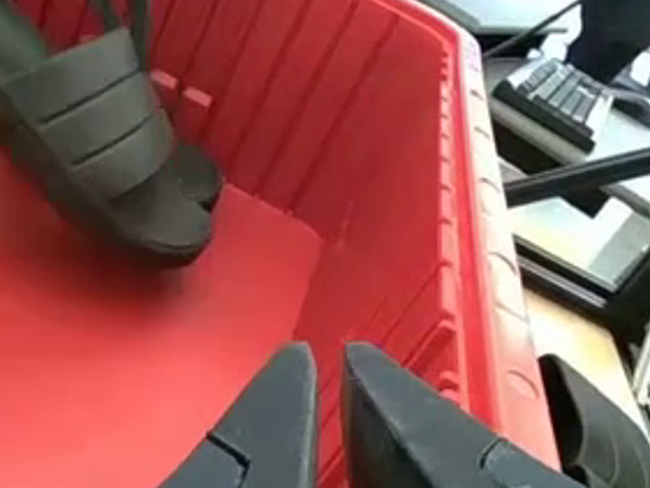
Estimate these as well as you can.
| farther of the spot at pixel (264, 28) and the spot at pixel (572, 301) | the spot at pixel (572, 301) |
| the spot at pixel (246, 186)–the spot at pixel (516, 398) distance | 395mm |
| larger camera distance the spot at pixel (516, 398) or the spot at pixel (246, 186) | the spot at pixel (246, 186) |
